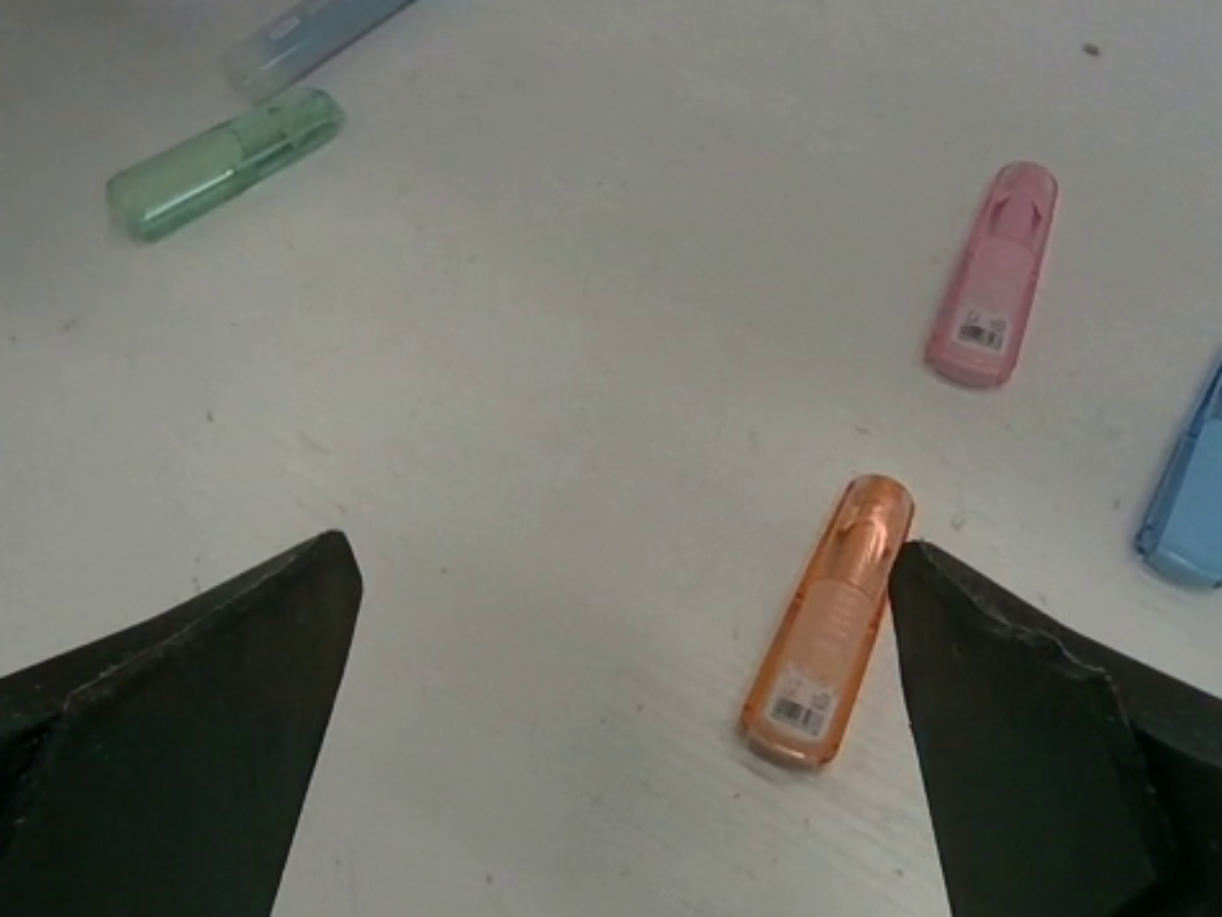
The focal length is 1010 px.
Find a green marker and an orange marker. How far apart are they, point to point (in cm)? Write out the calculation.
Green marker: at (204, 170), depth ≈ 35.0 cm
Orange marker: at (802, 697), depth ≈ 26.3 cm
Gap across the image ≈ 25.6 cm
Depth gap = 35.0 − 26.3 = 8.7 cm
Distance = √(gap across the image² + depth gap²) = √(25.6² + 8.7²) = 27.0 cm
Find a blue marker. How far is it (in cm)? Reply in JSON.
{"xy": [1207, 502], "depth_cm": 28.0}
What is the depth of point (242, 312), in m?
0.34
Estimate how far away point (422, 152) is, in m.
0.36
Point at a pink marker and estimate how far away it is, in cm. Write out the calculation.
Pixel: (974, 350)
Opposite edges: (961, 261), (1036, 287)
Size in the image = √((1036 − 961)² + (287 − 261)²) = 79 px
True size ≈ 2.4 cm
Depth = focal length × true size ÷ size in the image = 1010 × 2.4 ÷ 79 = 30.7 cm
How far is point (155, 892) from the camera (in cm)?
9.3
